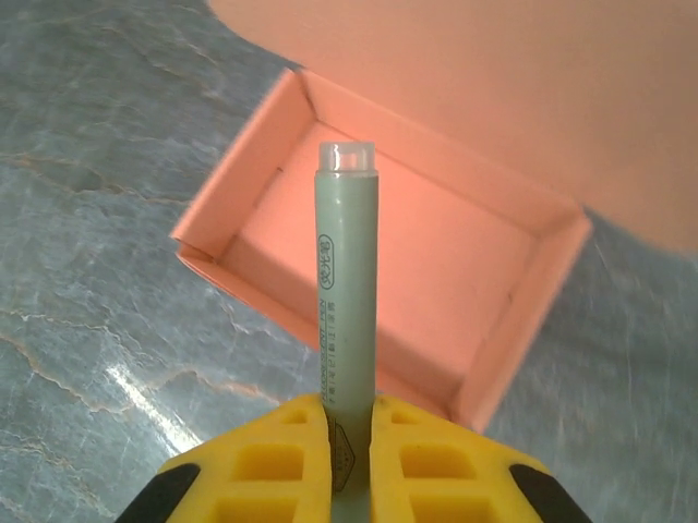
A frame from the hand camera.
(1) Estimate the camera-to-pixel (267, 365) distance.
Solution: Roughly 219 mm from the viewpoint.
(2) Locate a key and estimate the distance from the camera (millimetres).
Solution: I can't spot any key.
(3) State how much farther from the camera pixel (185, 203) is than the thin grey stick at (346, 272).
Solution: Around 169 mm deeper.
